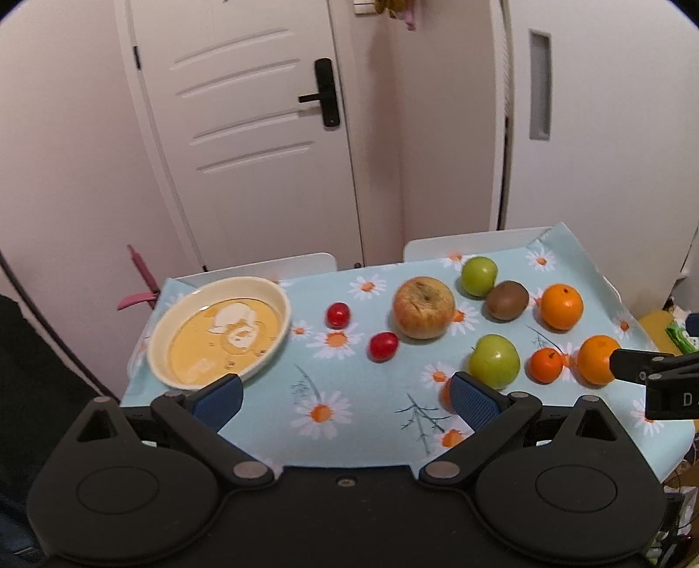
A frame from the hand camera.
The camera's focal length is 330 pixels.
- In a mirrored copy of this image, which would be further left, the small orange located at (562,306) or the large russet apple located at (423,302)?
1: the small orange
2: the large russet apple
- 1
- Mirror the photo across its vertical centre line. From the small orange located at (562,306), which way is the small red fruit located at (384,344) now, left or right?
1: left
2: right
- 2
